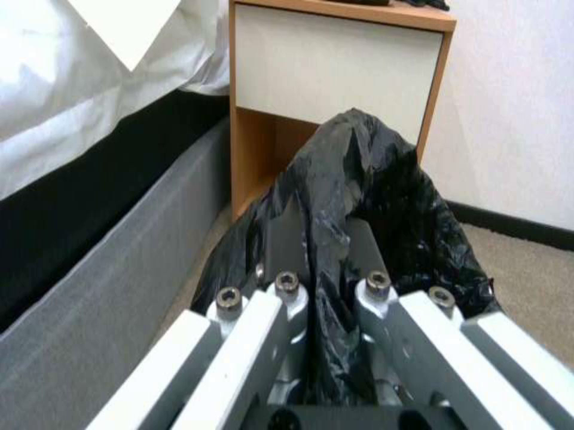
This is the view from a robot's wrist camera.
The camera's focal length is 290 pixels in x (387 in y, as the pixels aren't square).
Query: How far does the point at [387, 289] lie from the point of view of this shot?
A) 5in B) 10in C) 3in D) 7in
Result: C) 3in
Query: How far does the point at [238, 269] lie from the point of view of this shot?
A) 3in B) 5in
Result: B) 5in
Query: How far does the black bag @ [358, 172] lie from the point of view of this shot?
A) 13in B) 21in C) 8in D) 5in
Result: D) 5in
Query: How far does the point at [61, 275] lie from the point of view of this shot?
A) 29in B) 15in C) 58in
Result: B) 15in
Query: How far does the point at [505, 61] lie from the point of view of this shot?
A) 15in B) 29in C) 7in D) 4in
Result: B) 29in
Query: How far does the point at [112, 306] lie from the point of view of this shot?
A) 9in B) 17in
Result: B) 17in
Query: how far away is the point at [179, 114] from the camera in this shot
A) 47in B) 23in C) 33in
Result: B) 23in
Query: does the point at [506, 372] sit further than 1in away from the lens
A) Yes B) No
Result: A) Yes
